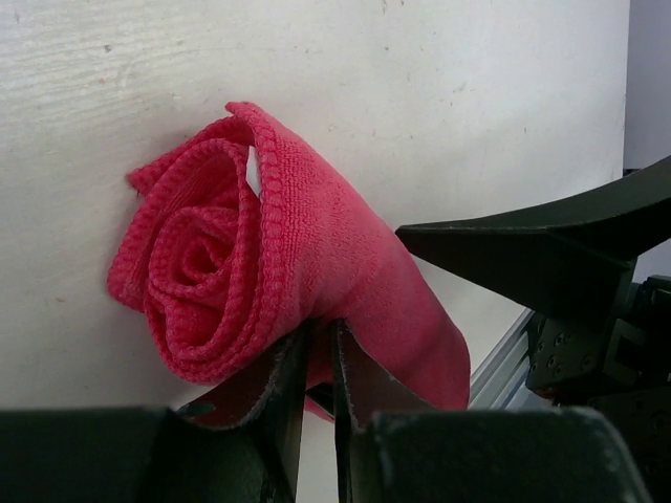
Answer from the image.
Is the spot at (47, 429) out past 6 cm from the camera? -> no
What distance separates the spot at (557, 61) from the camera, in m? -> 0.362
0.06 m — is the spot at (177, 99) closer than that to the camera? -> no
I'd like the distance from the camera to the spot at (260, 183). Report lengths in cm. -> 11.2
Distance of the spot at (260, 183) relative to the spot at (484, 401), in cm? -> 30.8
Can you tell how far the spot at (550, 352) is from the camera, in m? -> 0.169
